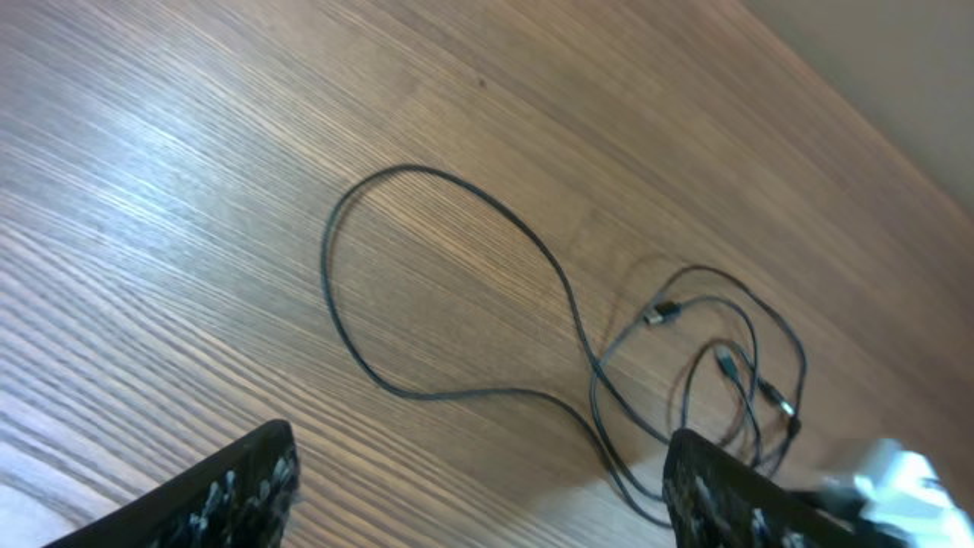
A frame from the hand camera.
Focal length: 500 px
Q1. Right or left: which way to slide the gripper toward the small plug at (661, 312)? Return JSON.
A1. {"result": "right"}

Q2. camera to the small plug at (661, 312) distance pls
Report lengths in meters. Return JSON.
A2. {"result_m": 0.399}

